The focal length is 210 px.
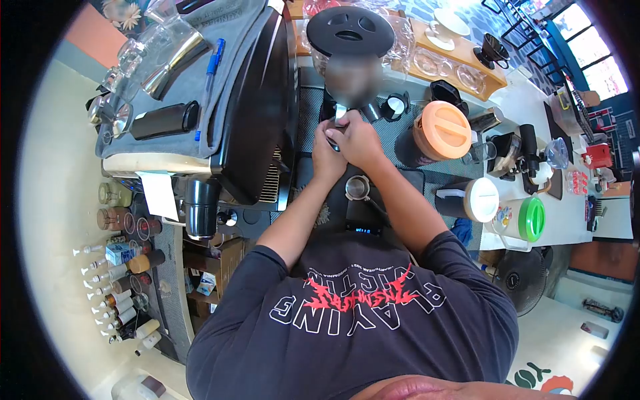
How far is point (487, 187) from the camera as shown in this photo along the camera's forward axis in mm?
467

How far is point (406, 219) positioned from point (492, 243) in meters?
0.646

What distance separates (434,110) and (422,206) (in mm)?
242

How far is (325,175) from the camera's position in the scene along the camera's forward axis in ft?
1.642

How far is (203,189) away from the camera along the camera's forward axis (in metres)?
0.219

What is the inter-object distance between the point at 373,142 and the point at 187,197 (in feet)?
1.220

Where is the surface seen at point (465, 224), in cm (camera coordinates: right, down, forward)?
(50.2, 9.9, 65.8)

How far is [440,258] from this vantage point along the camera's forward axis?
334mm

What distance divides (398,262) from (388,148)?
18.03 inches

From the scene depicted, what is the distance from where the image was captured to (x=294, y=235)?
0.435m

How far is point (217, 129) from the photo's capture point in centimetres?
17.5

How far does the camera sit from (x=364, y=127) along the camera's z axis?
0.437m

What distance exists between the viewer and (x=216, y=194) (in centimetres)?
23.5

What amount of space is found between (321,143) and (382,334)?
1.460 ft

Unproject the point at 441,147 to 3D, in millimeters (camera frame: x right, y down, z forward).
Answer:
(264, -124, 440)

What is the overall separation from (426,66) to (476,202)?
0.476 meters

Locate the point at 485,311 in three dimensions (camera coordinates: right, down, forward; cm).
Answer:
(19.6, 14.6, 17.9)

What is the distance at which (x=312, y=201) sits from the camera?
0.481 meters
